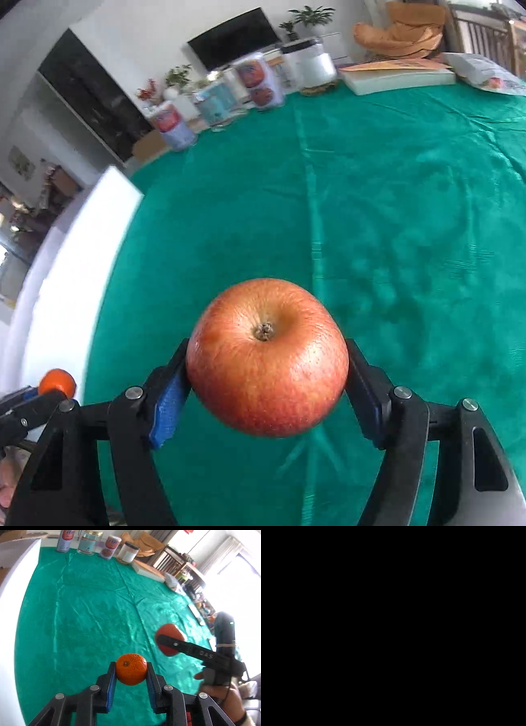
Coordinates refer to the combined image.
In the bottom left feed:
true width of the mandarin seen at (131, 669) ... 3.0 cm
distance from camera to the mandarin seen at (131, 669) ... 10.6 cm
